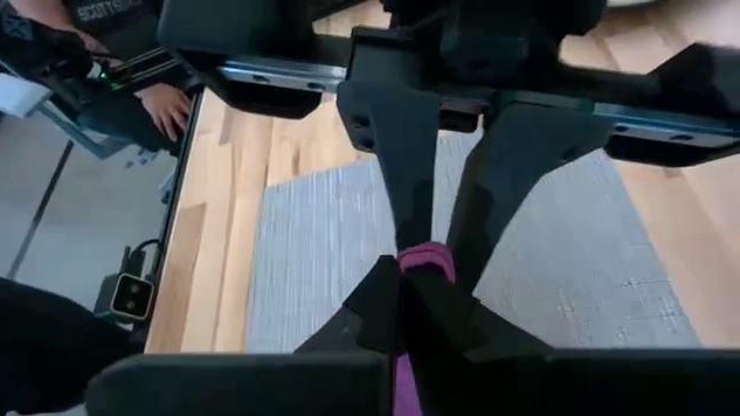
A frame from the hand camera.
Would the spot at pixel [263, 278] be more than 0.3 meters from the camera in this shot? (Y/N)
Y
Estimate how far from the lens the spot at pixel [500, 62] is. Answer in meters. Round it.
0.11 meters
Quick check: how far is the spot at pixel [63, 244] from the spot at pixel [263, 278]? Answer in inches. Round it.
78 inches
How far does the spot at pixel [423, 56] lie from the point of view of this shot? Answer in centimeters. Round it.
11 centimeters
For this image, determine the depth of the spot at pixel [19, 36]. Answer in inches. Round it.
23 inches
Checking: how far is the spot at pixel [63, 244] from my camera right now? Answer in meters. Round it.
1.81 meters
